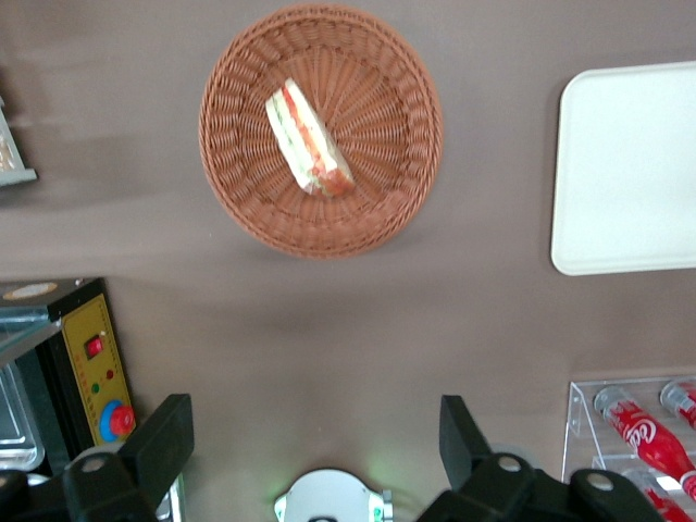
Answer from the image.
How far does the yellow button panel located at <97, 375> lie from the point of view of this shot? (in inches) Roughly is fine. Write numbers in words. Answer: Twenty-three inches
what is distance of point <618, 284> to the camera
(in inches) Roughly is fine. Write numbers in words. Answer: Twenty-four inches
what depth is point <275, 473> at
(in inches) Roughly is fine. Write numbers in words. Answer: Twenty-eight inches
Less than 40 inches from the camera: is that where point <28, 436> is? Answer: Yes
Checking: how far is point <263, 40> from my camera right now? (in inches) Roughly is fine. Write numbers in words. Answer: Nineteen inches
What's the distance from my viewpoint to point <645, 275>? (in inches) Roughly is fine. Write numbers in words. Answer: Twenty-four inches
